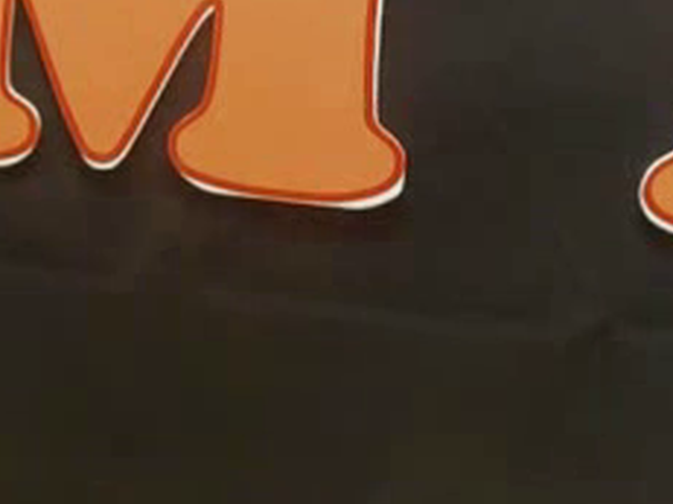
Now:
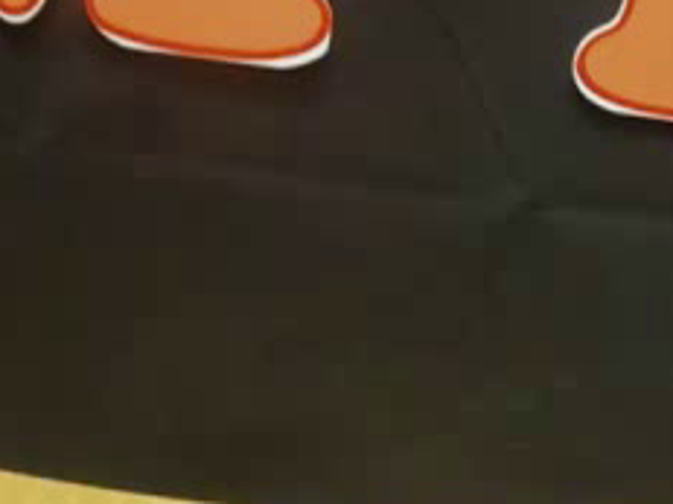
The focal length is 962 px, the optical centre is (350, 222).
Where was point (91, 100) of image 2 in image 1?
[179, 239]
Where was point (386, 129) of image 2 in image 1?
[461, 261]
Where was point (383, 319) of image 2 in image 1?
[466, 437]
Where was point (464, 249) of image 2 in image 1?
[542, 370]
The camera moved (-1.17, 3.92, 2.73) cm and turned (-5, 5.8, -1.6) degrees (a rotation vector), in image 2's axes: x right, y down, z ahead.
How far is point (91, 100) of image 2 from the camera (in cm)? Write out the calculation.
Match in image 1: (179, 239)
Lens distortion: too large to triangulate
Depth ≈ 56.1 cm
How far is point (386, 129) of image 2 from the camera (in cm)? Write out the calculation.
Match in image 1: (461, 261)
Lens distortion: too large to triangulate
Depth ≈ 57.7 cm
